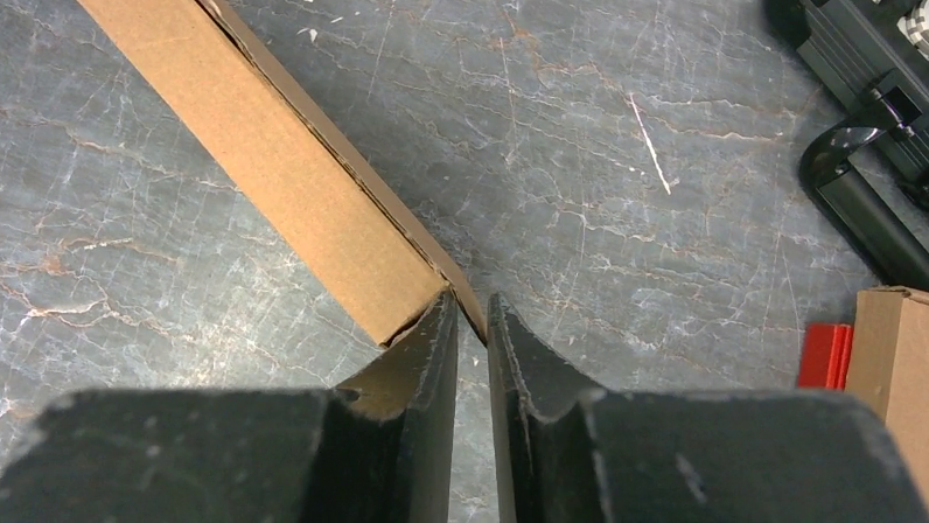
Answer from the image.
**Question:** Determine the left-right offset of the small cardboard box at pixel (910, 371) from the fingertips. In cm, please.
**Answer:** 22.2 to the right

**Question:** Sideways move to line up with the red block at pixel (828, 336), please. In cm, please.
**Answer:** 20.3 to the right

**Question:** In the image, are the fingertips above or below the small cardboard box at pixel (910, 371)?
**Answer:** above

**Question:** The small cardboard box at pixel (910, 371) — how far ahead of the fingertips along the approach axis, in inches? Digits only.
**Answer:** 1.1

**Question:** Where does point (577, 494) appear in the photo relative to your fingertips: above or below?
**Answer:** below

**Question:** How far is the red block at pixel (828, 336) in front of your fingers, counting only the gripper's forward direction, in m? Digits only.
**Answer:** 0.059

